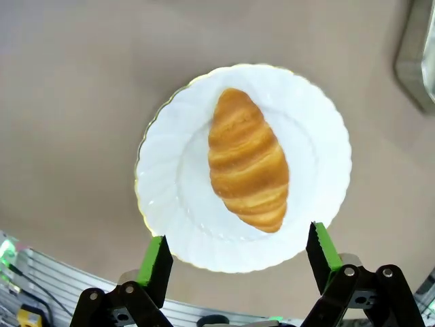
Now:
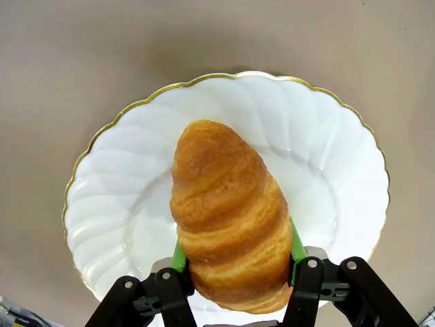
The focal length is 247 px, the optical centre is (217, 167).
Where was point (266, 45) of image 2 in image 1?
[267, 50]
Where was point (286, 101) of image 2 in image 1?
[279, 80]
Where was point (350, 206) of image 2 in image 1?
[324, 152]
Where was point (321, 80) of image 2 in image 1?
[298, 70]
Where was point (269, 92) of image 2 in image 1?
[269, 75]
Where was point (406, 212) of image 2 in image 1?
[372, 168]
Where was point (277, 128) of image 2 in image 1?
[274, 96]
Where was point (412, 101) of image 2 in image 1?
[362, 84]
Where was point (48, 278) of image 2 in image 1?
[96, 222]
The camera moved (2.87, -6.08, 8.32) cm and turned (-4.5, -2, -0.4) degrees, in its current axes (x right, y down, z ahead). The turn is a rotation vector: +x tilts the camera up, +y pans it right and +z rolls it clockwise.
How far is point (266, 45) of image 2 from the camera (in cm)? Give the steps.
Match in image 1: (267, 50)
Lens distortion: too large to triangulate
Depth by eye ≈ 11.4 cm
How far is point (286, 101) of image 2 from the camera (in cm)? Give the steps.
Match in image 1: (279, 80)
Lens distortion: too large to triangulate
Depth by eye ≈ 11.4 cm
